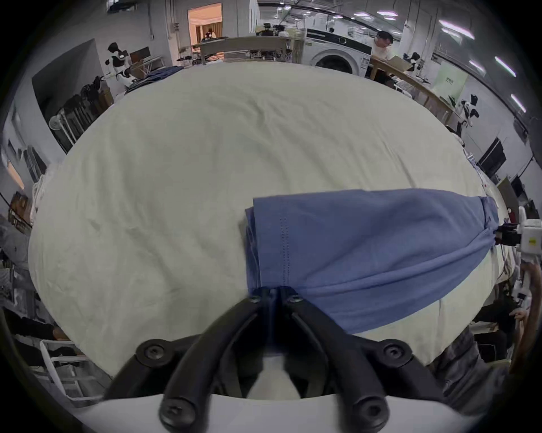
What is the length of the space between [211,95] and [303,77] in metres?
0.315

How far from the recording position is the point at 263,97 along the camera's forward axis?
0.863 ft

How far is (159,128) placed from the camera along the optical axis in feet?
0.672

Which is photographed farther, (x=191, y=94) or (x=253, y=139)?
(x=191, y=94)

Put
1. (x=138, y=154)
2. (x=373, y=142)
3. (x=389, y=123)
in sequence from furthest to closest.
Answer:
1. (x=389, y=123)
2. (x=373, y=142)
3. (x=138, y=154)

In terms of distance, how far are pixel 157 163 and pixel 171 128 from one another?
3.37 inches

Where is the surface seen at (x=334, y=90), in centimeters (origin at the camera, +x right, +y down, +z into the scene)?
(17.6, -35.2, 33.4)

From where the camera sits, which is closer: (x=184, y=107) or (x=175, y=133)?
(x=175, y=133)

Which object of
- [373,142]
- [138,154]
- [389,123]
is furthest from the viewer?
[389,123]

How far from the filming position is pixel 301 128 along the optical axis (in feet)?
0.685

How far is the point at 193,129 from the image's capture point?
19.9 centimetres

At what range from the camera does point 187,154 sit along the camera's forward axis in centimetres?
17.4

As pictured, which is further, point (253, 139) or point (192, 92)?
point (192, 92)

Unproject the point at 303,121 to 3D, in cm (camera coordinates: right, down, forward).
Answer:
(5.0, -15.0, 22.0)

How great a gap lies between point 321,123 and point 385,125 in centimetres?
18.1

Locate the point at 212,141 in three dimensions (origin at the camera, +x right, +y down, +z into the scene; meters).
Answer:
(-0.076, -0.098, 0.185)

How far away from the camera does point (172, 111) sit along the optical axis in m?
0.236

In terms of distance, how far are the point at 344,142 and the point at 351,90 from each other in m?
0.382

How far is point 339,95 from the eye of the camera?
1.042 feet

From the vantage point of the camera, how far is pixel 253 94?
10.57 inches

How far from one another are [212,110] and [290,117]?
5.36 inches

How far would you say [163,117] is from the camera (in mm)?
223

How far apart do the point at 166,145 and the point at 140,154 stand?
47 millimetres
